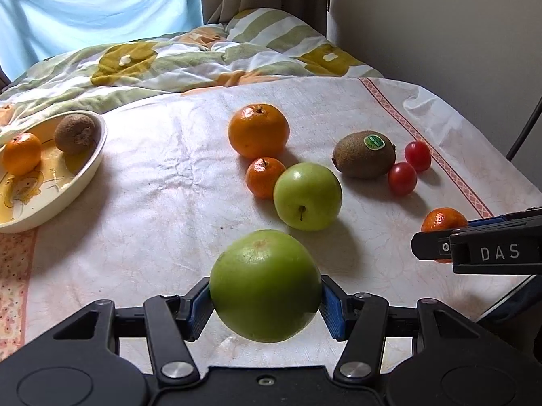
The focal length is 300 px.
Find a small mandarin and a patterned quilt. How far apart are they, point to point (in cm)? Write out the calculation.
Small mandarin: at (264, 177), depth ≈ 25.3 cm
Patterned quilt: at (190, 55), depth ≈ 80.3 cm
Difference across the image ≈ 50.5 cm
Depth difference = 80.3 − 25.3 = 55.0 cm
Straight-line distance = √(difference across the image² + depth difference²) = √(50.5² + 55.0²) = 74.7 cm
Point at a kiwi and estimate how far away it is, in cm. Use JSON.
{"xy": [76, 133], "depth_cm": 28.3}
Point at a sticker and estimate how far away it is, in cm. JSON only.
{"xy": [374, 142], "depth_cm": 27.0}
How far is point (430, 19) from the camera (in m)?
0.71
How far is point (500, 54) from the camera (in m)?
0.53
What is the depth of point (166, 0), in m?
1.16
